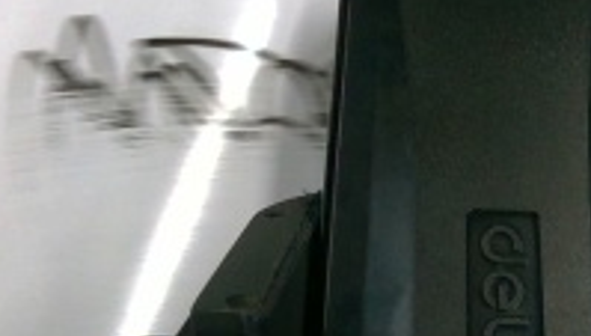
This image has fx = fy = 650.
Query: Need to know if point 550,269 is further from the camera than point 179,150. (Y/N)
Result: N
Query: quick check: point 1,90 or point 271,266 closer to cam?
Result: point 271,266
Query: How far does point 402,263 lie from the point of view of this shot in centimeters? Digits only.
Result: 7.6
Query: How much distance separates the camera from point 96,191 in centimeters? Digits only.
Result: 12.7
